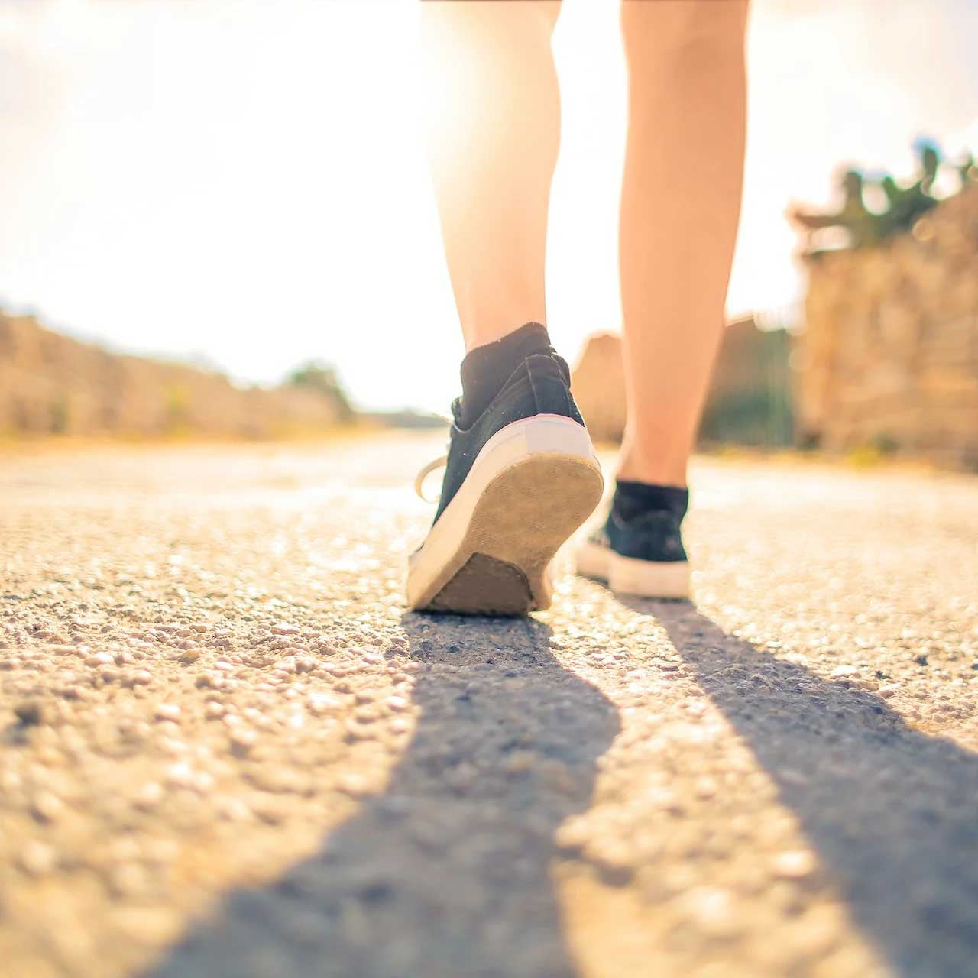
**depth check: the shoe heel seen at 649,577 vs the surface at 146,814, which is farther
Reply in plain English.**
It's the shoe heel seen at 649,577.

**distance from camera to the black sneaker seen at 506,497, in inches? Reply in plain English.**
33 inches.

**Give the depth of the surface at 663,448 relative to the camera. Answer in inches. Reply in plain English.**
That's 43 inches.

